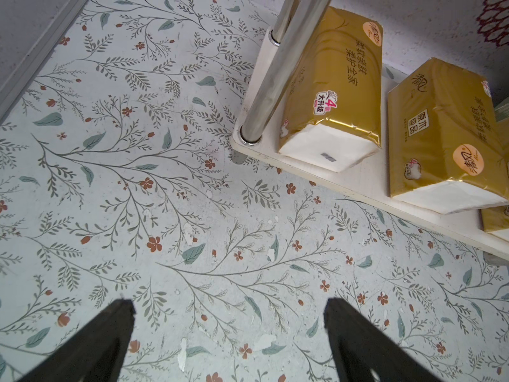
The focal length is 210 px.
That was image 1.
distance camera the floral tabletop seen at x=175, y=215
27.1 cm.
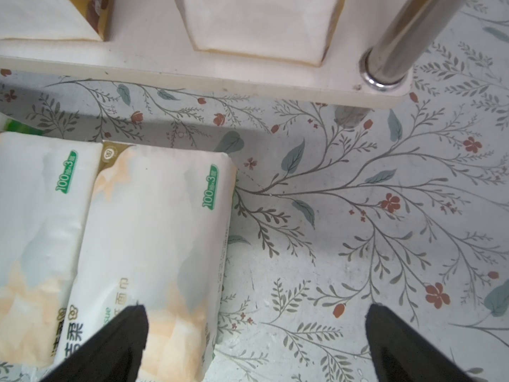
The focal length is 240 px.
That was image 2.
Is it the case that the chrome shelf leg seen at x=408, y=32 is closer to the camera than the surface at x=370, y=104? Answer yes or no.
Yes.
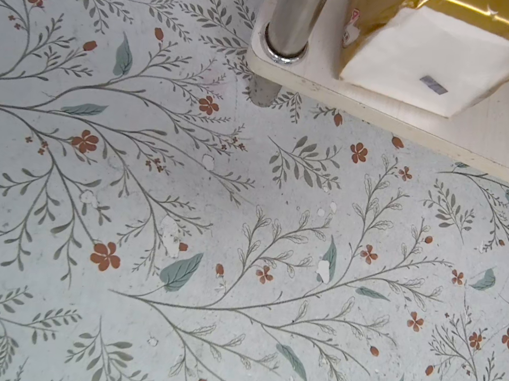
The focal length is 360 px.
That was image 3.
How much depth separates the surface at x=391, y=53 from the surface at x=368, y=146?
10.2 cm.
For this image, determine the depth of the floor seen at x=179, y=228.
25.2 cm.
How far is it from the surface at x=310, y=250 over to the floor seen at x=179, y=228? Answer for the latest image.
9.7 cm.
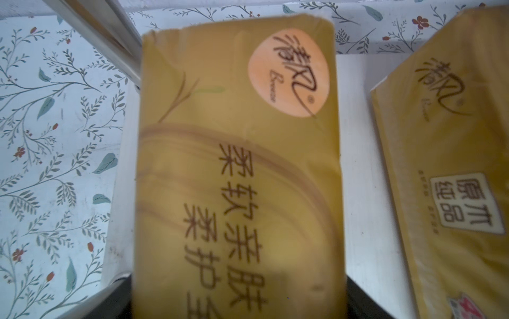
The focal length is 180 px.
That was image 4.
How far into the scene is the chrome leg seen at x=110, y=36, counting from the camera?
10.7 cm.
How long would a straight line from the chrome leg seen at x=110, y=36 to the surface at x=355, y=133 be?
17.4 cm.
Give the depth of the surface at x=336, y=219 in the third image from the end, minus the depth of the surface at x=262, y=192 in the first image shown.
-10.9 cm.
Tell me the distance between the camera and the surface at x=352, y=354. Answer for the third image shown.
25.4 cm.
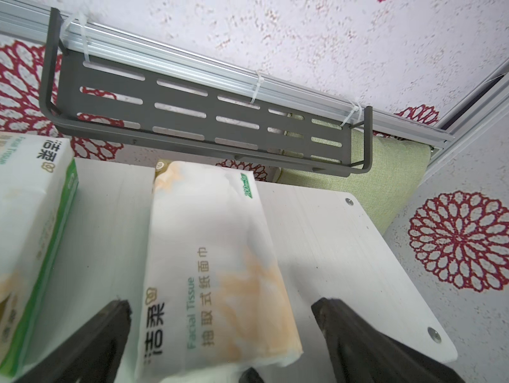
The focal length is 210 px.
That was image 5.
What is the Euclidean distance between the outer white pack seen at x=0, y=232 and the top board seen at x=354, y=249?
29.0 cm.
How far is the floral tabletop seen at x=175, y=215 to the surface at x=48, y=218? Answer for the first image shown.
14.5 cm.
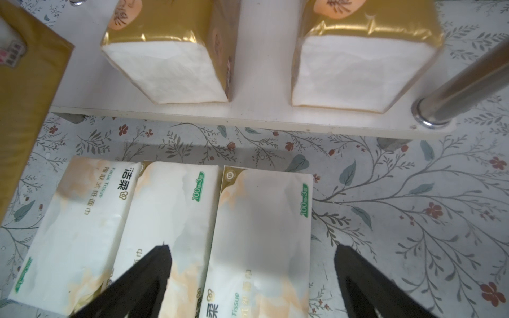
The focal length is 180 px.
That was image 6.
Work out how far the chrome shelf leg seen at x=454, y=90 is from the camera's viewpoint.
12.9 cm.
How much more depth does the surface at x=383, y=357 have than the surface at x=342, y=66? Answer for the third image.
4.2 cm.
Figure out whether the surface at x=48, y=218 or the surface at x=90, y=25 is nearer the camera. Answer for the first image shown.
The surface at x=48, y=218.
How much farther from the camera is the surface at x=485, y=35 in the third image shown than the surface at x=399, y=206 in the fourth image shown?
5.4 cm.
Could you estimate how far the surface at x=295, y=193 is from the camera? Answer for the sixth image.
16.2 cm.
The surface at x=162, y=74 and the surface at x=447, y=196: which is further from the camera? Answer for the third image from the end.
The surface at x=447, y=196.
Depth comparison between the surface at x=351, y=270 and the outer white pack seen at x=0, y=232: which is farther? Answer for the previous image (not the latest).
The surface at x=351, y=270.
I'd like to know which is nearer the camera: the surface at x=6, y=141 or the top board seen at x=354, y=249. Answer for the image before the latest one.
The surface at x=6, y=141.
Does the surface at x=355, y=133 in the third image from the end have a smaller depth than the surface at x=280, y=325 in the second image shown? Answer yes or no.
Yes.
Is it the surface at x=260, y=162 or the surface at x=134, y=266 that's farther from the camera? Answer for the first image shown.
The surface at x=260, y=162.
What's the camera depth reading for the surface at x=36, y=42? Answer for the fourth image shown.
25.1 cm.
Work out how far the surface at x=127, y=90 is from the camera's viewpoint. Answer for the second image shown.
23.0 cm.
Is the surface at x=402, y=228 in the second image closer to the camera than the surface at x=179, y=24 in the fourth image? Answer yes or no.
Yes.
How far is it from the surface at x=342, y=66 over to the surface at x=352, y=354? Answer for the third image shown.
18.9 cm.
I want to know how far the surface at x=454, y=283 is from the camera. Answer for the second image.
19.5 cm.
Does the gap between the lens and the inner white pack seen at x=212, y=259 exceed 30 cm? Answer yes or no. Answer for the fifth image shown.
No.
